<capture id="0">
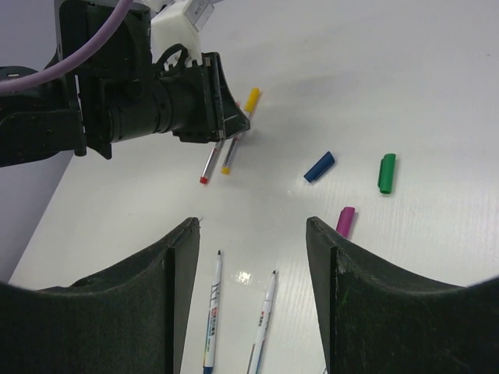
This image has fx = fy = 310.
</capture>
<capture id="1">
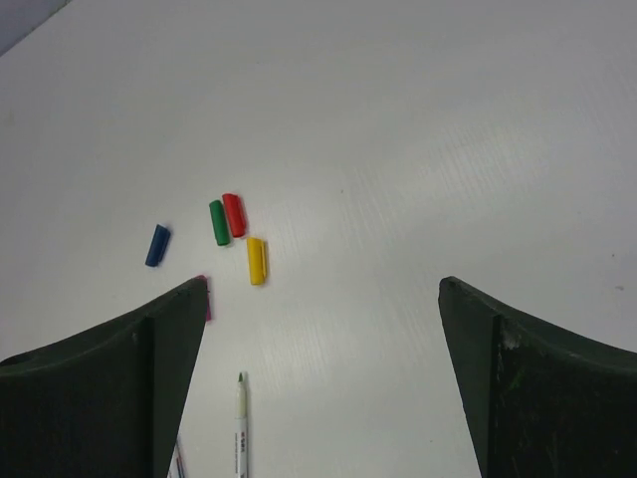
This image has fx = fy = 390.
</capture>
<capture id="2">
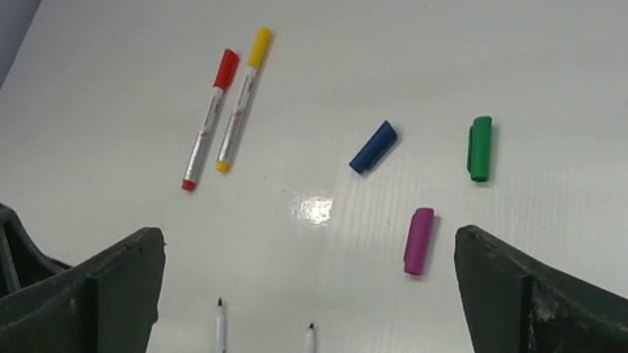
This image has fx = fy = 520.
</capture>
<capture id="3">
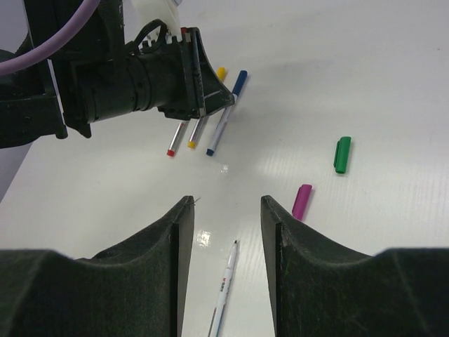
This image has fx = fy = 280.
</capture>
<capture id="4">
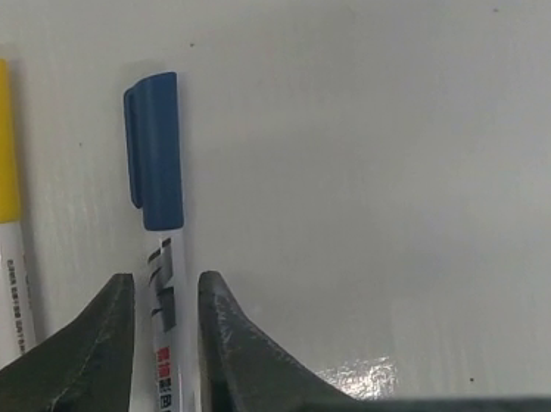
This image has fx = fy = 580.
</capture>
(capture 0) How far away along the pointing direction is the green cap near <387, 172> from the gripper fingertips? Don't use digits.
thirteen centimetres
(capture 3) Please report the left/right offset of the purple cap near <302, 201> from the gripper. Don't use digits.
eight centimetres to the right
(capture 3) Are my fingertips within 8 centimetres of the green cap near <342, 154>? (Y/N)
N
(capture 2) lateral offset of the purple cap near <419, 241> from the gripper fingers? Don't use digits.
seven centimetres to the right
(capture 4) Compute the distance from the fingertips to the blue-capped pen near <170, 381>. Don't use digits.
three centimetres
